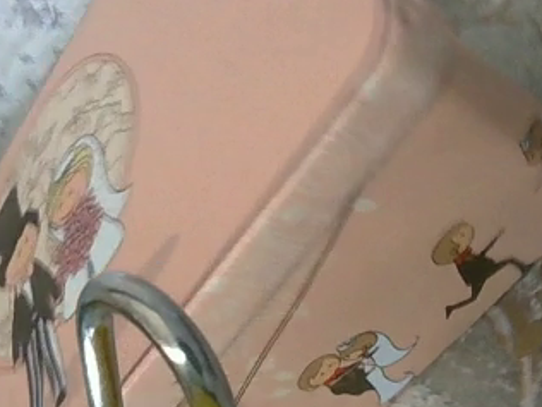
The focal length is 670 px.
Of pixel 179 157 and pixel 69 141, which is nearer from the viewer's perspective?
pixel 179 157

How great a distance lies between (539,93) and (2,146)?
56.3 centimetres

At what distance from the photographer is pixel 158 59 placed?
0.202 metres

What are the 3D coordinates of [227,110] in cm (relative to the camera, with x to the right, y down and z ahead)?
(-1.1, -2.2, 16.2)

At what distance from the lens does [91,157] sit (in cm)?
21.7

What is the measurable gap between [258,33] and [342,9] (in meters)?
0.028

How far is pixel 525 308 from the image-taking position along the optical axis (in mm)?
182

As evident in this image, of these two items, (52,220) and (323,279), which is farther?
(52,220)

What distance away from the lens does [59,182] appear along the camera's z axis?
230 millimetres

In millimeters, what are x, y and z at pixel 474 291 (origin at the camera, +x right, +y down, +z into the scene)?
(53, 23, 180)

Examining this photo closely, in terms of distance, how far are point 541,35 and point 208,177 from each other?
11.7cm

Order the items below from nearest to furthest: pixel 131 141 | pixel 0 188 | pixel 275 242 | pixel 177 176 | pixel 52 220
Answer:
1. pixel 275 242
2. pixel 177 176
3. pixel 131 141
4. pixel 52 220
5. pixel 0 188

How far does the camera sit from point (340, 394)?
0.186m

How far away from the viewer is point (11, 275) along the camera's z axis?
23.6 centimetres

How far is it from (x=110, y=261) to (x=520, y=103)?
11.0 centimetres

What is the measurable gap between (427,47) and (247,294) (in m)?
0.063

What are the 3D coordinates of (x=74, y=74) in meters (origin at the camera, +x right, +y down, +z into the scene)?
(-0.076, -0.050, 0.256)

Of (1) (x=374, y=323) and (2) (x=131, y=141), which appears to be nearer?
(1) (x=374, y=323)

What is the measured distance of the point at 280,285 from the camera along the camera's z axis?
0.151 m

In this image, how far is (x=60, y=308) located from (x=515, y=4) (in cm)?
17.1

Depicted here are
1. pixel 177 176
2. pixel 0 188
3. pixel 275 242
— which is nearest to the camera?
pixel 275 242

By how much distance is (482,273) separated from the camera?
7.00 inches

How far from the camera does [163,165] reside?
177 mm
